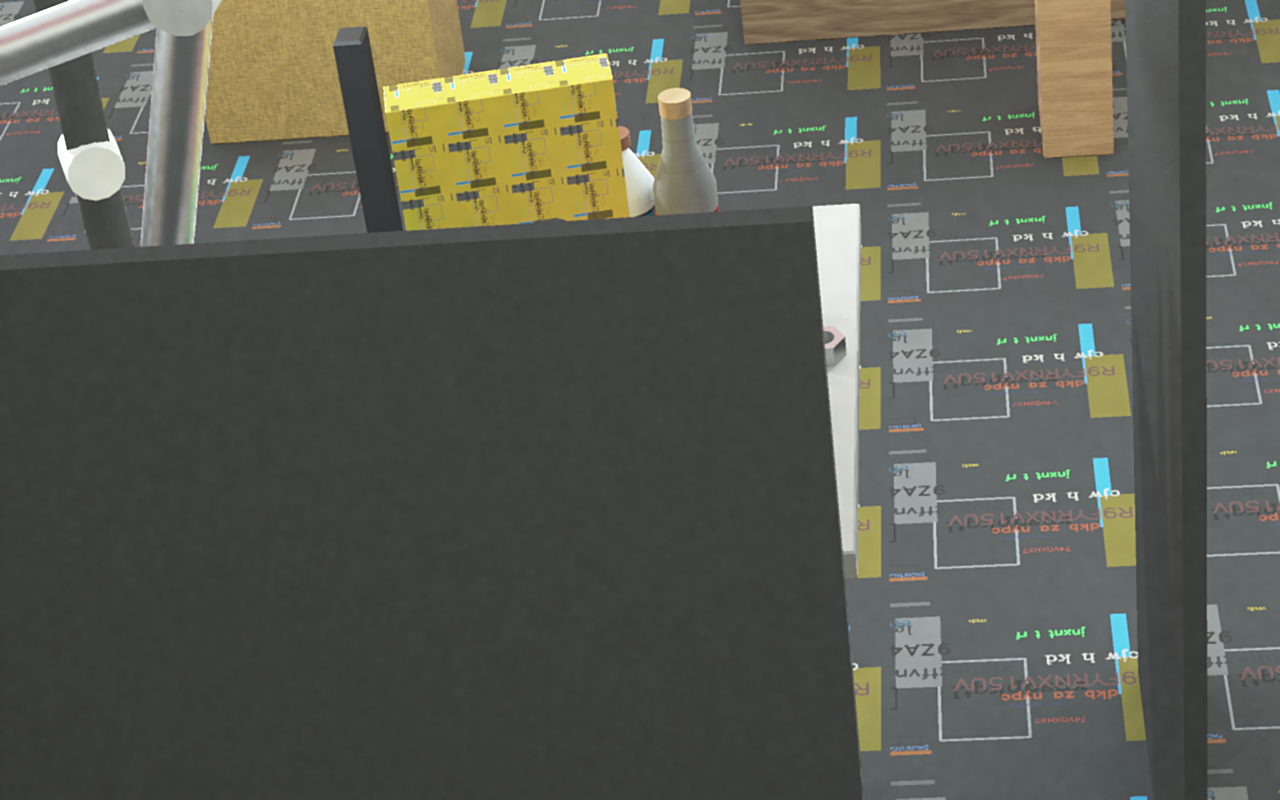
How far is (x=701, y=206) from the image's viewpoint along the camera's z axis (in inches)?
106.28

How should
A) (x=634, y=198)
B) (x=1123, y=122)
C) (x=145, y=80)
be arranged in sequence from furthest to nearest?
(x=145, y=80) > (x=1123, y=122) > (x=634, y=198)

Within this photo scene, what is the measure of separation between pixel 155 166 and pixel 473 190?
31.2cm

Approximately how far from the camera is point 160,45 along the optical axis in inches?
93.45

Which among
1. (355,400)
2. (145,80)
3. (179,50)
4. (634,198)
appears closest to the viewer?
(355,400)

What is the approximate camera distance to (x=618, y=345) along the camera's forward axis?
1.917m

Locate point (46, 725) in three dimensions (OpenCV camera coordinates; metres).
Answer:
(-0.439, 0.241, 2.134)

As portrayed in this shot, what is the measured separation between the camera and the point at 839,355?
2680 millimetres

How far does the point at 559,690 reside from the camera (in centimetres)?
208.2

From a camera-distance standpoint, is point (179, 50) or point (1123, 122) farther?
point (1123, 122)

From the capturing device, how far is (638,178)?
272.6 cm

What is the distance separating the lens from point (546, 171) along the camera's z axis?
260.9 cm

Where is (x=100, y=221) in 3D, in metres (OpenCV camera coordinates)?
(-0.516, -0.171, 2.765)

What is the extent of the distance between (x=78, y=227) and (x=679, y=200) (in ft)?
6.348

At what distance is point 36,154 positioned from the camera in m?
4.630

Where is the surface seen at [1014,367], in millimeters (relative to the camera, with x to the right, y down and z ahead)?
(492, -43, 3797)

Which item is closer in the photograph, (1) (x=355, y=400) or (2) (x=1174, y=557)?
(1) (x=355, y=400)

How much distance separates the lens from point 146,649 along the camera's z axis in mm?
2088

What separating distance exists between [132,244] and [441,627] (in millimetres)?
878

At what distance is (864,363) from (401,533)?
189.3cm

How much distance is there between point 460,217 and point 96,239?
391 mm

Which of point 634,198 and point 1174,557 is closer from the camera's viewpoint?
point 1174,557

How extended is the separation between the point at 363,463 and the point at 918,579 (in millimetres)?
1549
